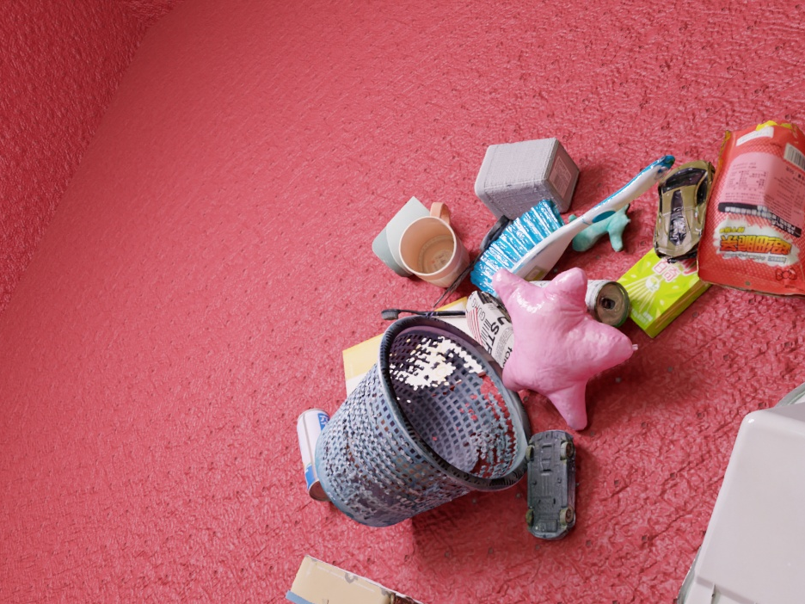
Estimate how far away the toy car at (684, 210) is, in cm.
91.6
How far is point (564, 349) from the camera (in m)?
0.849
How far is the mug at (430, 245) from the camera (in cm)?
113.6
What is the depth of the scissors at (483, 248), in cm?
112.0
